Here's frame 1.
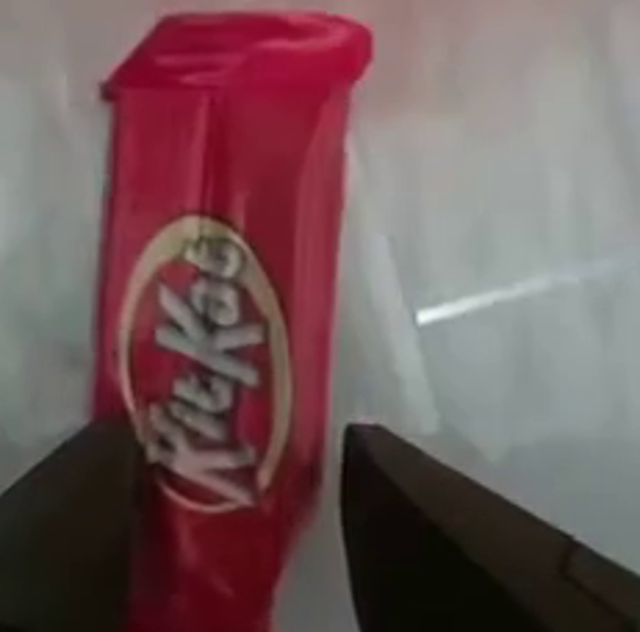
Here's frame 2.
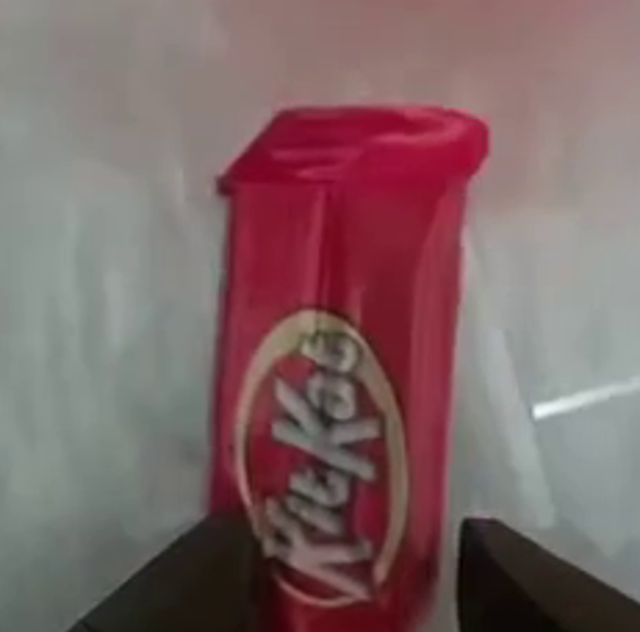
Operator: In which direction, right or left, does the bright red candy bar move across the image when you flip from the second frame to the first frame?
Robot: Left
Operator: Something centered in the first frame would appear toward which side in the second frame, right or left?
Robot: Right
